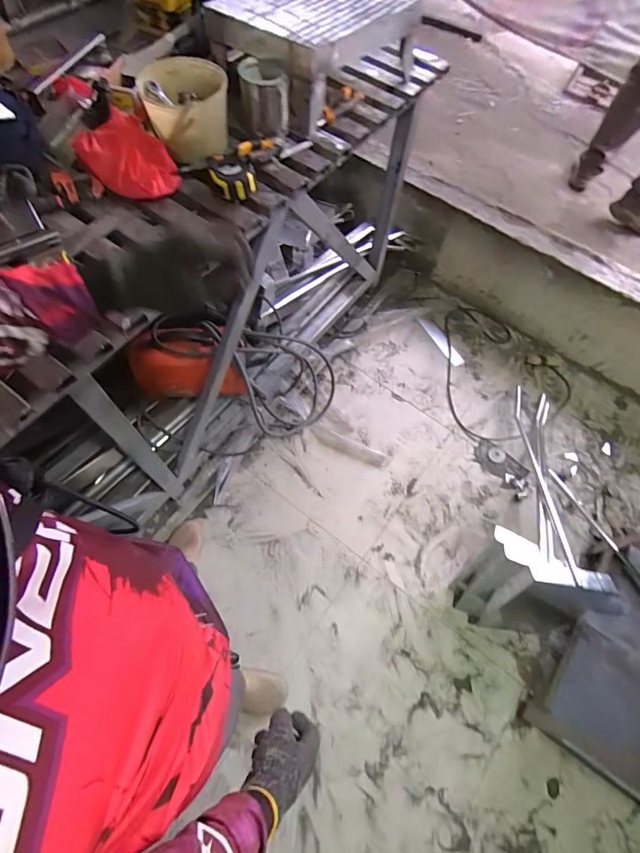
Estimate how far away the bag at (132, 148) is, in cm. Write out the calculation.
Opposite edges: (97, 127), (169, 196)
Physical size ≈ 19.3 cm
Apparent size = √((169 − 97)² + (196 − 127)²) = 100 px
Focal length ≈ 420 px
Distance = focal length × physical size / apparent size = 420 × 19.3 / 100 = 81.1 cm
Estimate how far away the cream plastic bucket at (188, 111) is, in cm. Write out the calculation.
Opposite edges: (183, 56), (183, 165)
Physical size ≈ 21.8 cm
Apparent size = 165 − 56 = 109 px
Distance = focal length × physical size / apparent size = 420 × 21.8 / 109 = 84.0 cm
